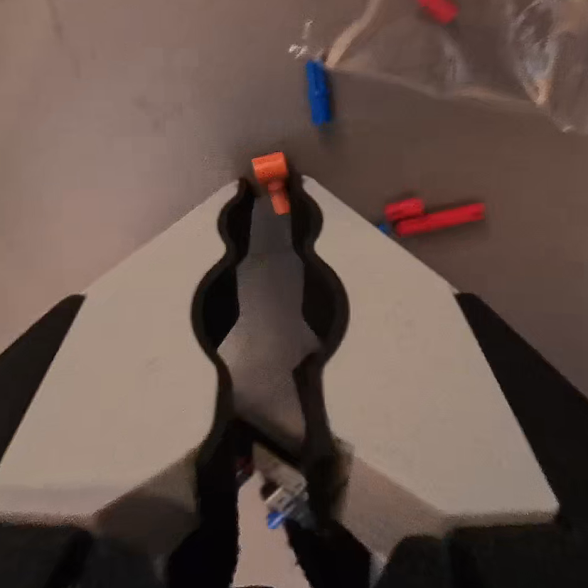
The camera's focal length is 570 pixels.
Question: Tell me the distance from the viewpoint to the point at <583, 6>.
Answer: 13.9 cm

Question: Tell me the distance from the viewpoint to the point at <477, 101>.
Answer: 14.7 cm

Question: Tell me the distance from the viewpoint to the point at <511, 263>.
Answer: 16.9 cm

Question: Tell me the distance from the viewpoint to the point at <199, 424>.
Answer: 7.4 cm

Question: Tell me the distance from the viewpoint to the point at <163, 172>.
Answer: 14.7 cm

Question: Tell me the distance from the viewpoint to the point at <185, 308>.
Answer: 9.2 cm

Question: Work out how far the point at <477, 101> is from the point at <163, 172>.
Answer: 8.4 cm

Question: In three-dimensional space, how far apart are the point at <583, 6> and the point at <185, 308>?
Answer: 12.5 cm

